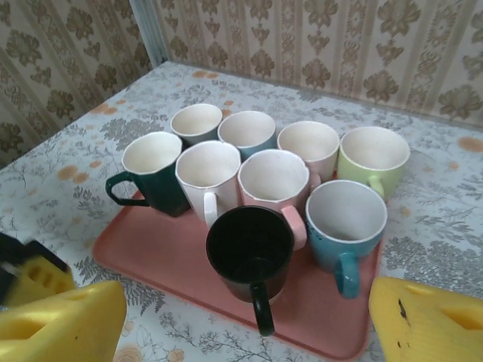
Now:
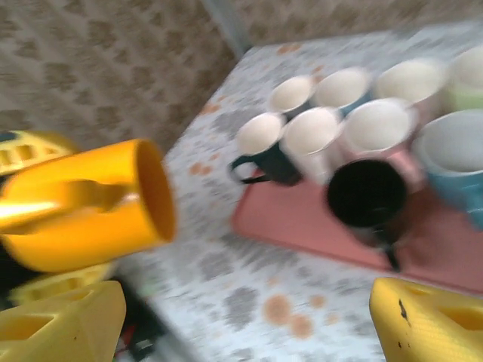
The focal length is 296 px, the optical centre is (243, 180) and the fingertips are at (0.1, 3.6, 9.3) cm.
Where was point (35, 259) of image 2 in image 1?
out of view
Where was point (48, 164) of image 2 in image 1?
out of view
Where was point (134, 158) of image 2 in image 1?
out of view
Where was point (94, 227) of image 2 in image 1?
out of view
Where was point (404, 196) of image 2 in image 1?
[289, 253]
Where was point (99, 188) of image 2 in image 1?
out of view
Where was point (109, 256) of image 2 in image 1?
out of view
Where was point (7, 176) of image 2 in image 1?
out of view
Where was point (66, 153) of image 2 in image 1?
out of view
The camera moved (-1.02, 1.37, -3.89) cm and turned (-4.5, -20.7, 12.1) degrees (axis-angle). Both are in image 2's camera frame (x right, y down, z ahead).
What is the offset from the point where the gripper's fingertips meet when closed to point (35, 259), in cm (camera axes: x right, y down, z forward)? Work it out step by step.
Match in image 1: out of view, so can't triangulate
Depth by eye ≈ 19.1 cm
Right of the camera ≈ -13.6 cm
Down from the camera ≈ 5.2 cm
Offset = (right, down, depth) - fingertips = (-13.6, 5.2, 19.1) - (0.1, 3.6, 9.3) = (-13.7, 1.6, 9.8) cm
Between the fingers? no
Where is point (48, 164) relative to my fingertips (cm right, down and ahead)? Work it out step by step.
Match in image 1: out of view, so can't triangulate
Depth by eye ≈ 19.8 cm
Right of the camera ≈ -13.2 cm
Down from the camera ≈ -1.1 cm
Offset = (right, down, depth) - fingertips = (-13.2, -1.1, 19.8) - (0.1, 3.6, 9.3) = (-13.3, -4.7, 10.5) cm
Between the fingers? no
